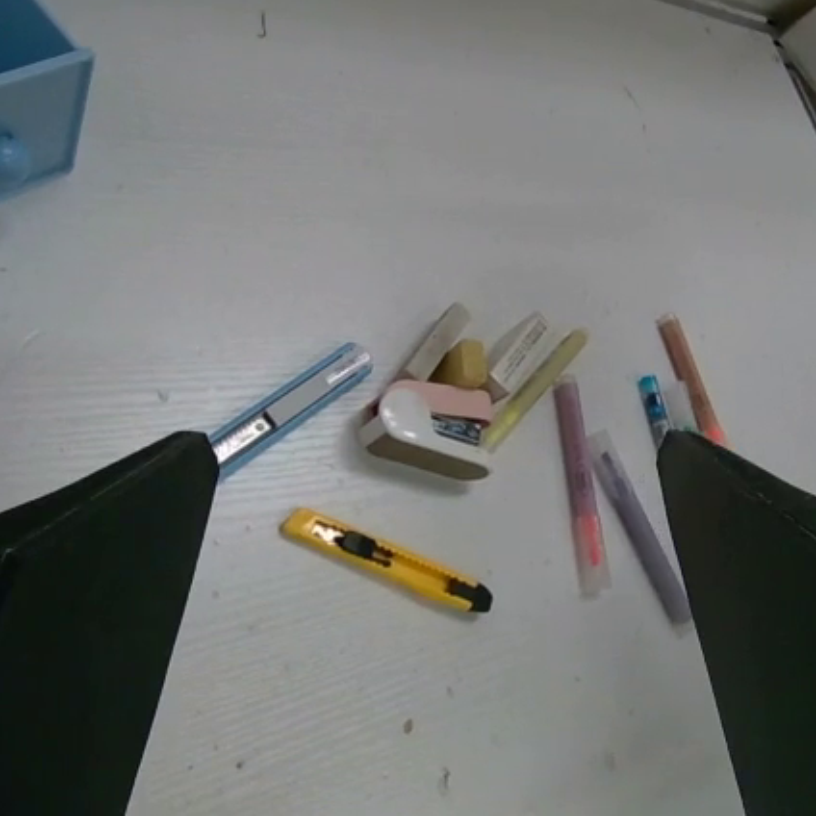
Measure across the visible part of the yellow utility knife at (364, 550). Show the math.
True size ≈ 10.1 cm
Edge pixels: (289, 518), (490, 606)
Size in pixels = √((490 - 289)² + (606 - 518)²) = 219 px
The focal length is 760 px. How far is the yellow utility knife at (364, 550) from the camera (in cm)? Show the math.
Distance = focal length × true size / size in pixels = 760 × 10.1 / 219 = 35.1 cm
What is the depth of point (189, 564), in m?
0.14
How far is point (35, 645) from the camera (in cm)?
8.9
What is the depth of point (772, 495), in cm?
10.4
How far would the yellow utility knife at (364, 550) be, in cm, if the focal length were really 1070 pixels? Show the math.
Distance = focal length × true size / size in pixels = 1070 × 10.1 / 219 = 49.3 cm
